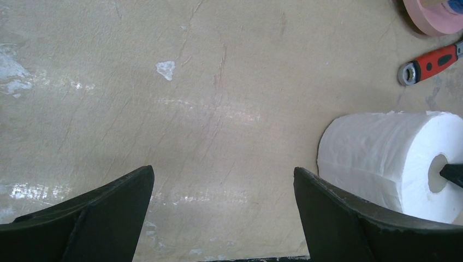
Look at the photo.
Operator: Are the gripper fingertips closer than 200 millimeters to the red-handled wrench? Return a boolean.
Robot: false
